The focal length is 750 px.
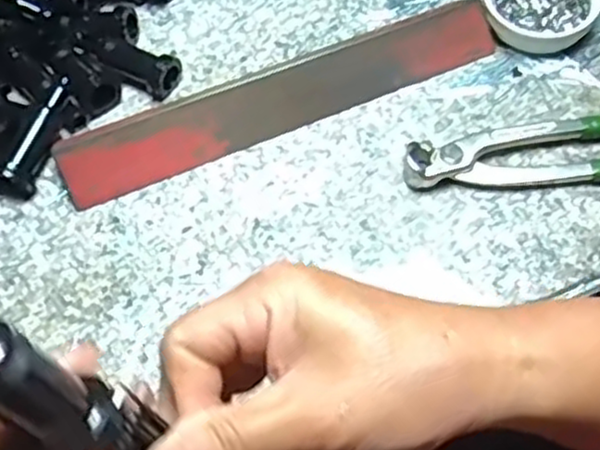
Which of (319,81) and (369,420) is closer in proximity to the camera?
(369,420)

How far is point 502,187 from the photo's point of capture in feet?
1.322

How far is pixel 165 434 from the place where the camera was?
0.227 m

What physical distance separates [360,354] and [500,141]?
21.7 cm

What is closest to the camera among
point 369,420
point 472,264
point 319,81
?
point 369,420

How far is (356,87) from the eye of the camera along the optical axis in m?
0.441

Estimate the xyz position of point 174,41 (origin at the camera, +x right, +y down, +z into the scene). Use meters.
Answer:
(-0.078, -0.117, 0.478)

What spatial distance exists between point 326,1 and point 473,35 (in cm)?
10.2

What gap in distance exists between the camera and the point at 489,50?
0.452m

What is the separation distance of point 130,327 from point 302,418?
0.578 feet

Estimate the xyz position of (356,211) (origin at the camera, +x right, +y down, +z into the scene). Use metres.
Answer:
(0.031, -0.007, 0.406)

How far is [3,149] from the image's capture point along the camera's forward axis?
425mm

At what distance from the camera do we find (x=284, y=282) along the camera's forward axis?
24.5cm

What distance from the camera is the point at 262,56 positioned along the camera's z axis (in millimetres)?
467

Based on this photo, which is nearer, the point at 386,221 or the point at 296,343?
the point at 296,343

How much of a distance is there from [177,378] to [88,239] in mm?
182

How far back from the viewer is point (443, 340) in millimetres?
238

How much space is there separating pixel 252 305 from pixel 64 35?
291 millimetres

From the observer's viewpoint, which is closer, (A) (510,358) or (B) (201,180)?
(A) (510,358)

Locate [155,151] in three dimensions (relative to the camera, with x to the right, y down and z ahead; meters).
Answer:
(-0.078, -0.041, 0.421)

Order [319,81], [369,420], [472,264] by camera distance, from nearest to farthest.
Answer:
[369,420]
[472,264]
[319,81]

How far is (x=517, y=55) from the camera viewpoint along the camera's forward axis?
44.8 centimetres

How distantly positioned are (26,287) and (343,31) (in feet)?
0.778
